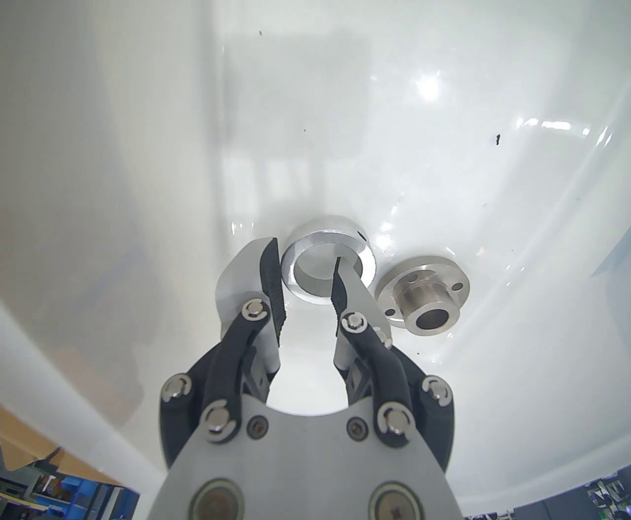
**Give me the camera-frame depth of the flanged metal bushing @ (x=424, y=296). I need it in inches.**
5.1 inches

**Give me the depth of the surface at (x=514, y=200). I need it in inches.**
4.6 inches

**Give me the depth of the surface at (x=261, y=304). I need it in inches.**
3.5 inches

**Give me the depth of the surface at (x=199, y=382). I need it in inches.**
2.9 inches

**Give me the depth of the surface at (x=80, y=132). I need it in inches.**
3.5 inches

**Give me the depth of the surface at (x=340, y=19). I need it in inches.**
3.1 inches

